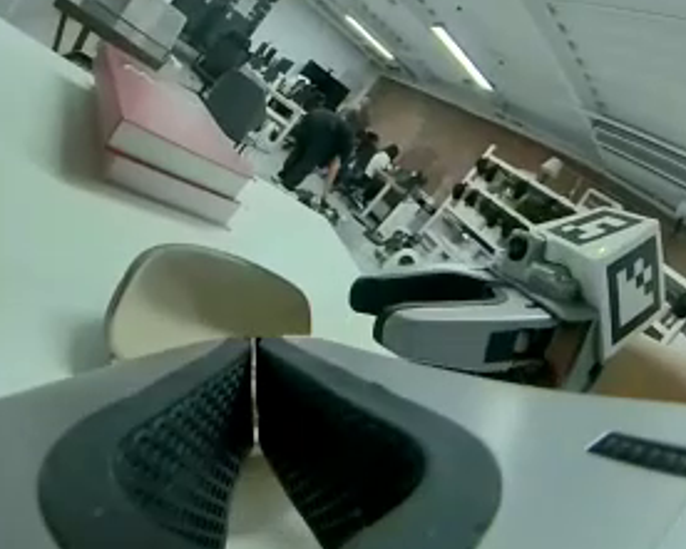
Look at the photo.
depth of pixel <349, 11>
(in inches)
147.2 inches or so.
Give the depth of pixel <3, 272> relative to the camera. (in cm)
The depth is 16.4 centimeters.
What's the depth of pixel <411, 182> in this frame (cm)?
It's roughly 456.7 centimeters from the lens.
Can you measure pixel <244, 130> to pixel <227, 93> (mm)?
approx 274 millimeters
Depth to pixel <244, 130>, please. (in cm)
Pixel <244, 130> sits about 216.5 centimeters away.
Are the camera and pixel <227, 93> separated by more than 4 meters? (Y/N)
N
